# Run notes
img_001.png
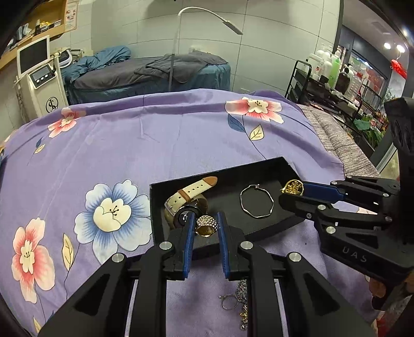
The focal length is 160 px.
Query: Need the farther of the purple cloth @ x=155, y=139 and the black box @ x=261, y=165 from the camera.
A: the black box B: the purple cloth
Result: B
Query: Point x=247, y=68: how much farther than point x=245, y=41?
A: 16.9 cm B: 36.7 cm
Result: A
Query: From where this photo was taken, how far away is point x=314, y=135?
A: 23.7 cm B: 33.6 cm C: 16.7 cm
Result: B
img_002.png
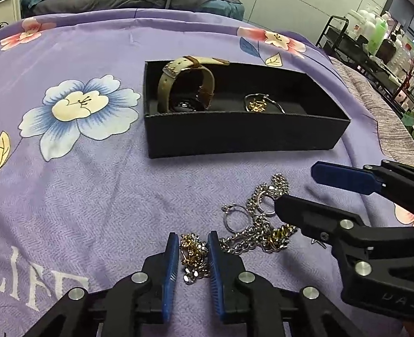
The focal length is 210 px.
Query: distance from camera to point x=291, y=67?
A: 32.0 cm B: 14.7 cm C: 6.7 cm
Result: A
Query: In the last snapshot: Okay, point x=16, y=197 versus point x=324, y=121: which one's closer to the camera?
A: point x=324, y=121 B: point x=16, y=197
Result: B
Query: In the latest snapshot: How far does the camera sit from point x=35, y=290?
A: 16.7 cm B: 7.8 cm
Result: B
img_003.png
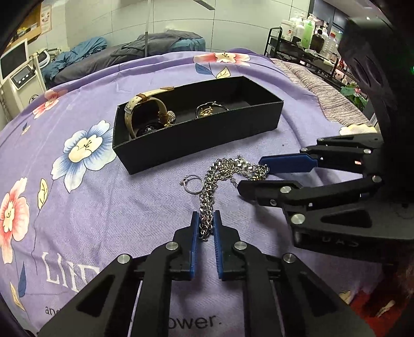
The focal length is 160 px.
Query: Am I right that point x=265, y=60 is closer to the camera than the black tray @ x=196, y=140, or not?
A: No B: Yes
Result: A
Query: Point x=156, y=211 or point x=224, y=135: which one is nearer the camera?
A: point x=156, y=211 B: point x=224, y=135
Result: A
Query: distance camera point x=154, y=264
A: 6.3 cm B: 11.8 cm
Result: A
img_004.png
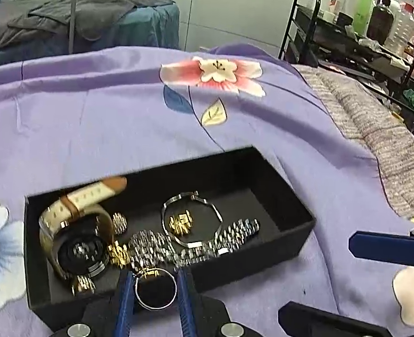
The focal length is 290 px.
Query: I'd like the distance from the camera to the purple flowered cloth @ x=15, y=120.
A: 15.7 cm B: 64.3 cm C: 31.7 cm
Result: C
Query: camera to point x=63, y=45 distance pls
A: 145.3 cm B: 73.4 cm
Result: B
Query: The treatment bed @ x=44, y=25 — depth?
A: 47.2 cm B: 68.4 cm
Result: B
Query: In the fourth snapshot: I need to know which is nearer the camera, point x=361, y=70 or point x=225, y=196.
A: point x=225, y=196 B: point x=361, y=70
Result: A
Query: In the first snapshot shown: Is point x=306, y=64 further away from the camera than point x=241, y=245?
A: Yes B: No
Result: A
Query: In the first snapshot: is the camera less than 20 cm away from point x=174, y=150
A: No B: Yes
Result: A
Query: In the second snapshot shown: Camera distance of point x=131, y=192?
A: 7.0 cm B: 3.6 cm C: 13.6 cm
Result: C
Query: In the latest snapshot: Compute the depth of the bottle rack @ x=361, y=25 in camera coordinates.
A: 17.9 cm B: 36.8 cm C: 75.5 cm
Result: C
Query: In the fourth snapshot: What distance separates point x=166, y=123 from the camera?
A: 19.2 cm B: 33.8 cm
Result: B
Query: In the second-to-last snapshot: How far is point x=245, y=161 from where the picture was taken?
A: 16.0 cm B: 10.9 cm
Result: A
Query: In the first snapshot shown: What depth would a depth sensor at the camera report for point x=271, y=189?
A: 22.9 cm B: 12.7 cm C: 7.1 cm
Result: A
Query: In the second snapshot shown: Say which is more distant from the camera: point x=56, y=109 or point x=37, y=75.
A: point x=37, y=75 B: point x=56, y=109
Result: A
